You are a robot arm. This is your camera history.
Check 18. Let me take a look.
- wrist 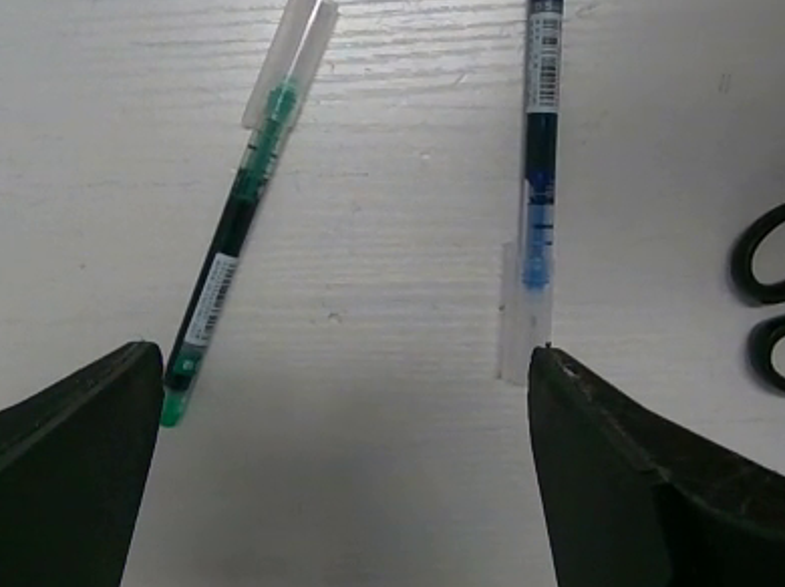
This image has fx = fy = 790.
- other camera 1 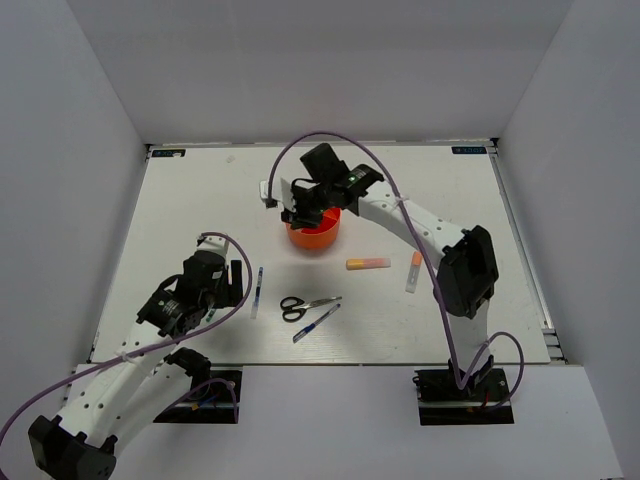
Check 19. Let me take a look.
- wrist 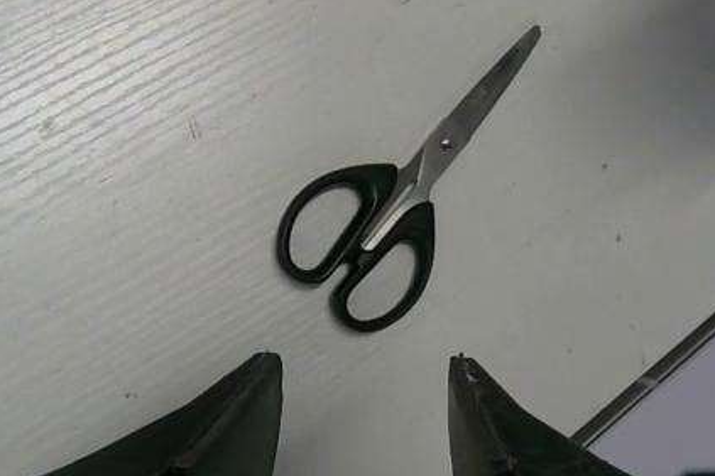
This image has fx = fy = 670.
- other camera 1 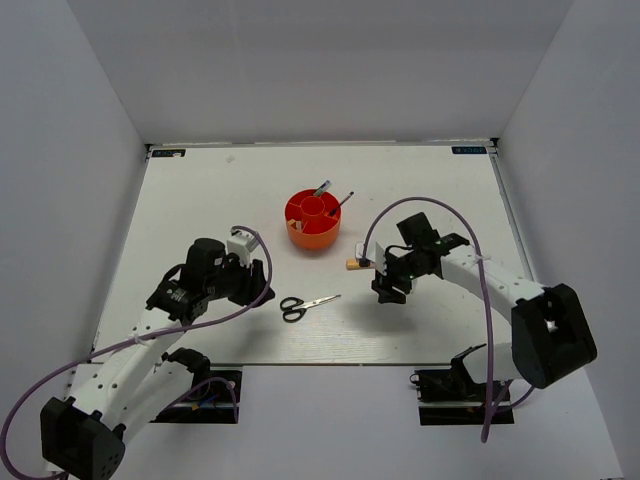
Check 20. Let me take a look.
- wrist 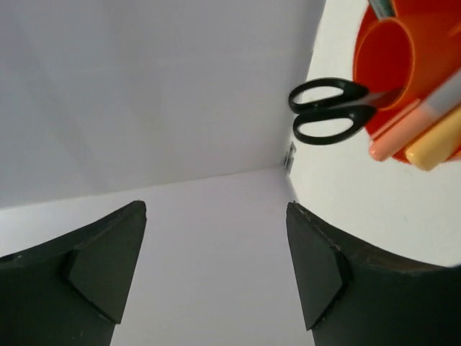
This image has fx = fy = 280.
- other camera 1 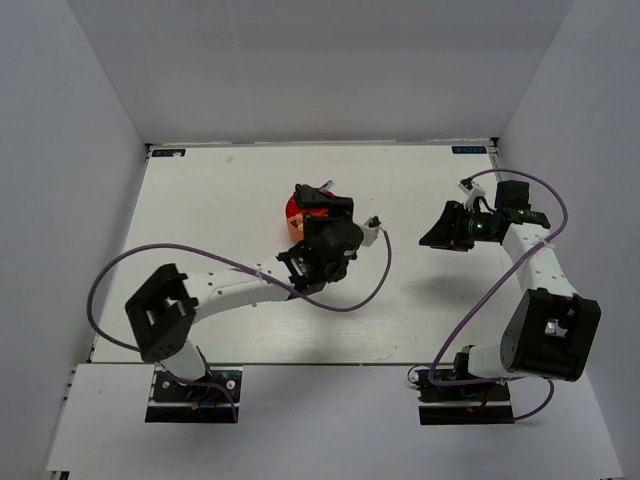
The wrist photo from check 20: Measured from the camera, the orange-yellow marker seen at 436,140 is 17.0cm away.
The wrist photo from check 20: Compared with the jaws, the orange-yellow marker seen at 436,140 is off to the right.
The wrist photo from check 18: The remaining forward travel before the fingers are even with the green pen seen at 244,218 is 8.7cm.
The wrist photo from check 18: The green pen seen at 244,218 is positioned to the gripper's left.
